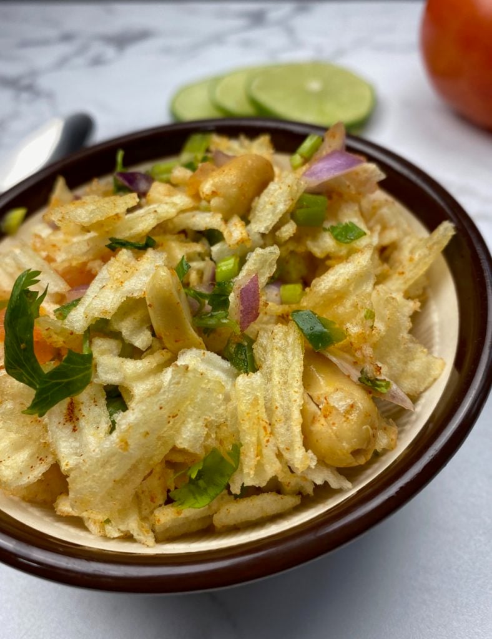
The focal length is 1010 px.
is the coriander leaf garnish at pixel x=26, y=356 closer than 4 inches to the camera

No

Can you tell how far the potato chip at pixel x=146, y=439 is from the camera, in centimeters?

About 20.3 centimeters

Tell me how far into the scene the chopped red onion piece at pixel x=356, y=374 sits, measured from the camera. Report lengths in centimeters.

About 21.2 centimeters

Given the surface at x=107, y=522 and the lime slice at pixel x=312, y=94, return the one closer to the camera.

The surface at x=107, y=522

